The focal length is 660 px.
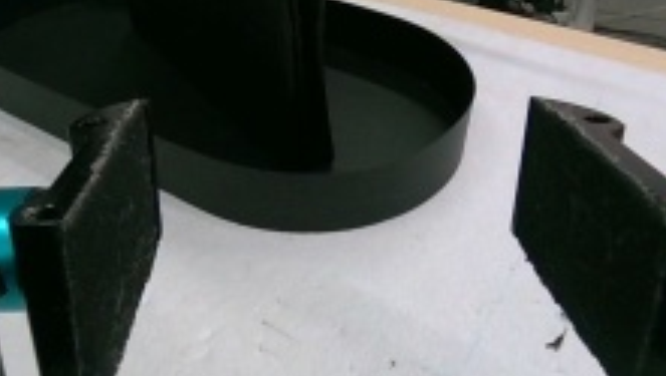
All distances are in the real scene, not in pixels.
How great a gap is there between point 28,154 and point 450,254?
0.641ft

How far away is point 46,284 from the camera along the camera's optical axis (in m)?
0.07

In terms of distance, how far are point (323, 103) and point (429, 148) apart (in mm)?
46

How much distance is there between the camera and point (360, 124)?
32.6 centimetres

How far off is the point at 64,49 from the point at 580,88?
11.60 inches

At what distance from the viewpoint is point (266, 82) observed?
0.27 m

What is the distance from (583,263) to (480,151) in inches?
8.72

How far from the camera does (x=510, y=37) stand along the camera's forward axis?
41.3 cm

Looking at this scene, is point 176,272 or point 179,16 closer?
point 176,272

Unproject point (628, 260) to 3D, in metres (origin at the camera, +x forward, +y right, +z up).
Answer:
(0.084, 0.037, -0.009)

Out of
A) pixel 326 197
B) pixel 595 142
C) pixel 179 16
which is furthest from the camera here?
pixel 179 16

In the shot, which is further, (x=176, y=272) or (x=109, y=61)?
(x=109, y=61)

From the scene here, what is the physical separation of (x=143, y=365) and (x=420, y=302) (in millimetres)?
98

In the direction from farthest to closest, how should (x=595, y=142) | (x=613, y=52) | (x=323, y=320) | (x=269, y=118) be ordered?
(x=613, y=52) → (x=269, y=118) → (x=323, y=320) → (x=595, y=142)

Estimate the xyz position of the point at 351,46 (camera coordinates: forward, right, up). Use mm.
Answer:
(373, 10, 80)

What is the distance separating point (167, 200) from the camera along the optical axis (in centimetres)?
27.6

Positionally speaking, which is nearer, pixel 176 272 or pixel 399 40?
pixel 176 272

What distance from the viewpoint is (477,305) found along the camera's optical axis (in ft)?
0.78

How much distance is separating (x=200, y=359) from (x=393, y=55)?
210 mm

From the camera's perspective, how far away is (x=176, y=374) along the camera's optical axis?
207 mm

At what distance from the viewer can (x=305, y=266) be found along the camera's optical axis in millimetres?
249

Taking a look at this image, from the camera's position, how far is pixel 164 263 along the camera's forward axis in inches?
9.69

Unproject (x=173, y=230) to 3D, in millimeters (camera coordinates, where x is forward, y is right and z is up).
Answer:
(261, -65, -17)
